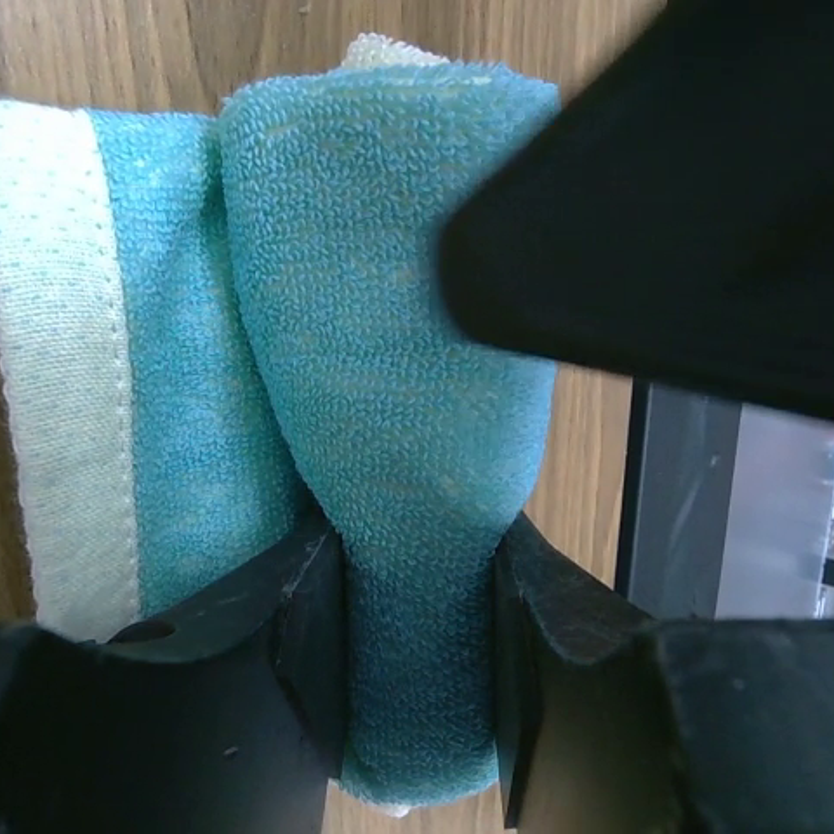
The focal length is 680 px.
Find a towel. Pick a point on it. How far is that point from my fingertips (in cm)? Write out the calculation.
Where the fingertips would meet: at (421, 501), depth ≈ 14.9 cm
Towel: at (228, 346), depth ≈ 11.4 cm
Forward = object depth − fingertip depth = 11.4 − 14.9 = -3.5 cm
Right of the fingertips ≈ -3.1 cm
Down from the fingertips ≈ -3.0 cm
Distance = √(forward² + right² + down²) = √((-3.5)² + (-3.1)² + (-3.0)²) = 5.6 cm
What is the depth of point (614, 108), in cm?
6.1
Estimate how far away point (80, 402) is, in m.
0.103
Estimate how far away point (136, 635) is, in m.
0.074
